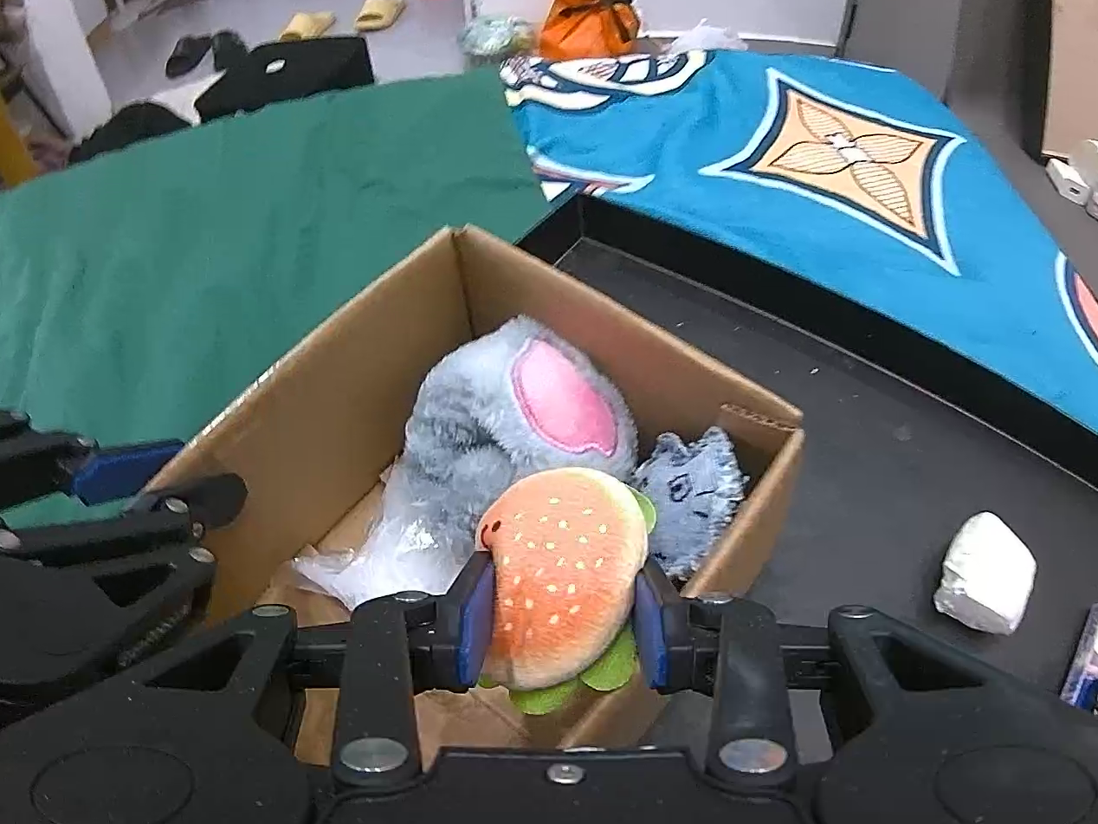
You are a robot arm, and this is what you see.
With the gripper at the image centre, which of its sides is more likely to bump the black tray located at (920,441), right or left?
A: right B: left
A

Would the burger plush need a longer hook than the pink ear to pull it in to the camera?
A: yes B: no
B

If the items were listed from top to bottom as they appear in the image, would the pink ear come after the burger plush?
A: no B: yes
A

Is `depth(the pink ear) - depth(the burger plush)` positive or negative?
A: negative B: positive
B

